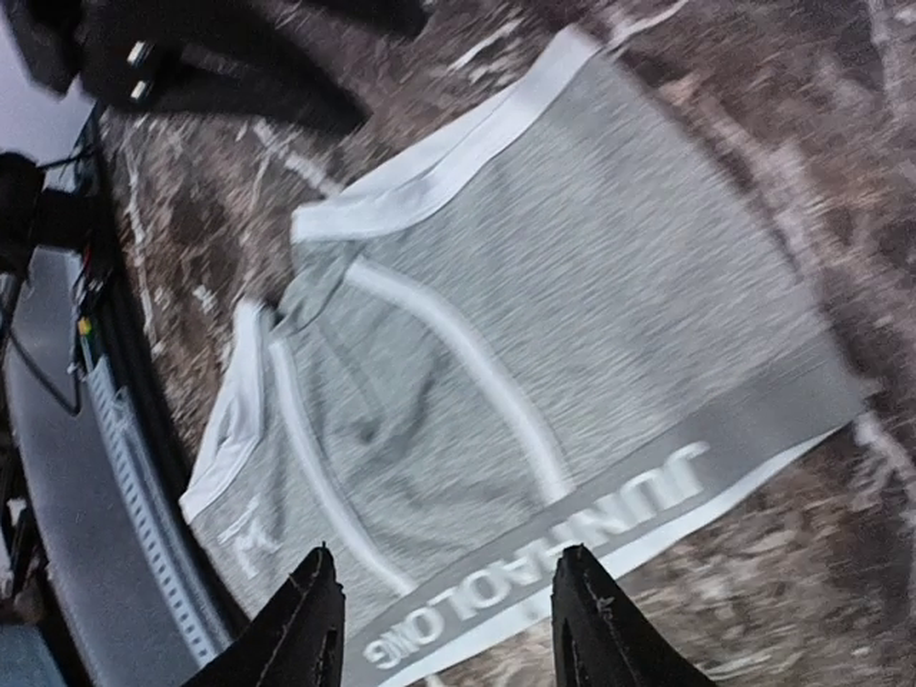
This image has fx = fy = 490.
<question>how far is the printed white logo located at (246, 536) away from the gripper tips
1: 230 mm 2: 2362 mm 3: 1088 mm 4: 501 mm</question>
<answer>1</answer>
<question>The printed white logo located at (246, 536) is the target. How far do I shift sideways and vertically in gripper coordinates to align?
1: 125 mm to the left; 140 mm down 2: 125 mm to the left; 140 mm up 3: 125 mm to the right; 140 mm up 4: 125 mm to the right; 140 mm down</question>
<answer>1</answer>
